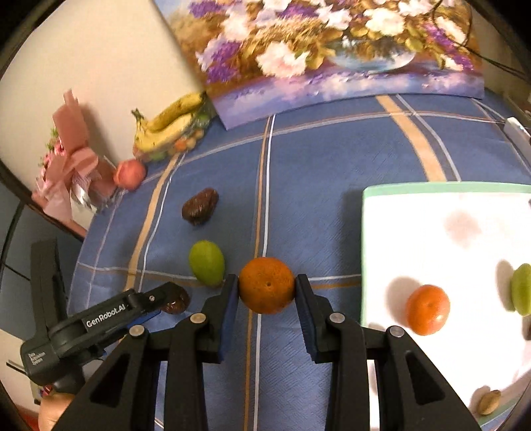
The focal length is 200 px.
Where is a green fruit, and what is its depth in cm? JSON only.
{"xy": [205, 258], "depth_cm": 19.4}
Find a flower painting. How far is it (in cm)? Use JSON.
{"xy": [262, 59], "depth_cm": 24.6}
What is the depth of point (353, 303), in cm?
14.9
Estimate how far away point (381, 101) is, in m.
0.242
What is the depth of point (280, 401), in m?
0.127
